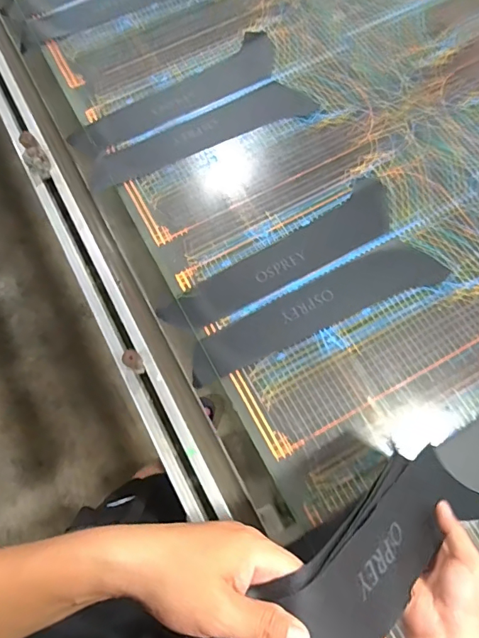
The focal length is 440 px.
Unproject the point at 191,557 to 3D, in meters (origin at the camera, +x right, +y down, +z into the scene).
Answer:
(-0.032, 0.158, 0.292)

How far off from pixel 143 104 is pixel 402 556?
0.863 m

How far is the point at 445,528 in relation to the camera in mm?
439

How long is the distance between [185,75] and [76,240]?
42.8 cm

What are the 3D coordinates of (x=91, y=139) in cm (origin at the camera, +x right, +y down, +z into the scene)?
(-27.7, -33.7, 83.0)

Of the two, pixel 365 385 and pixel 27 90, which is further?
pixel 27 90

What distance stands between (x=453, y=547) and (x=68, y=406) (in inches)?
48.62

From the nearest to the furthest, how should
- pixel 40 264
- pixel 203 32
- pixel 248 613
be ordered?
1. pixel 248 613
2. pixel 203 32
3. pixel 40 264

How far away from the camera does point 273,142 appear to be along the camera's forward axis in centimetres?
80.9

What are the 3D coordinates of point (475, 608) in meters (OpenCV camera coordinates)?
(0.210, 0.258, 0.394)

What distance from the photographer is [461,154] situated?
79.1 centimetres

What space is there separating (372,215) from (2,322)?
4.232 feet

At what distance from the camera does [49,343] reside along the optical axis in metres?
1.478

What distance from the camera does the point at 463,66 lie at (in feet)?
2.807

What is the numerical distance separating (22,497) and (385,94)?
1407 millimetres

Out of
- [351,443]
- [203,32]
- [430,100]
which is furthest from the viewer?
[203,32]

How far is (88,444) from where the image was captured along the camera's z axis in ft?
4.504

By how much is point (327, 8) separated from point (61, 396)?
50.25 inches

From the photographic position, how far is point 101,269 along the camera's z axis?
0.716 metres

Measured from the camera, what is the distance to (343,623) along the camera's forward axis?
0.324 metres

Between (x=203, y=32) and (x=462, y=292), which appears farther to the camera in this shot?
(x=203, y=32)

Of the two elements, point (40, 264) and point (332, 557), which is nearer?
point (332, 557)

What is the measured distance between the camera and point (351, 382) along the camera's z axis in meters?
0.664
